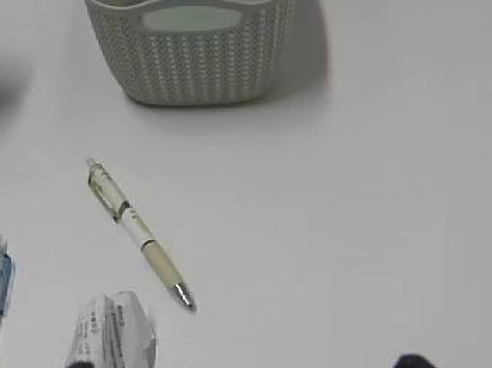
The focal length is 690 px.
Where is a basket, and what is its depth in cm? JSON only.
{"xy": [193, 30], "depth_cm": 45.0}
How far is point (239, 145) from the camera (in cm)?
49.1
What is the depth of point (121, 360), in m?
0.366
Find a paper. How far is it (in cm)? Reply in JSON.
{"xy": [113, 334], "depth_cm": 36.1}
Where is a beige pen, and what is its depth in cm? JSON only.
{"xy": [113, 198], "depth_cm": 45.3}
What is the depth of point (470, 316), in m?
0.400
